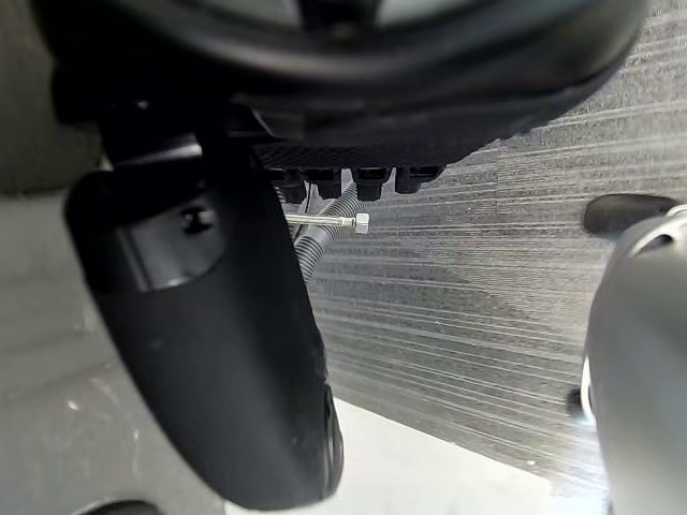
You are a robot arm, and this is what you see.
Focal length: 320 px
please estimate depth for the point at x=568, y=369 -> 0.546 m, roughly.
From the viewpoint of this shot, is the point at x=391, y=481 under 1 m away? Return a boolean. -> True
I wonder if the point at x=488, y=177 is further away from the camera than the point at x=668, y=368. Return a boolean. -> True
Compare the depth of the point at x=13, y=456 and the point at x=525, y=235; which is closer to the camera? -> Closer: the point at x=13, y=456
From where this photo was taken, how far away is the point at x=26, y=292? -> About 0.107 m from the camera.
Please compute the straight-line distance between the point at x=568, y=369 and the point at x=668, y=368. -> Straight line: 0.468 m.
In the actual world, the point at x=525, y=235 is how far from the point at x=26, y=292? -> Close to 0.598 m.
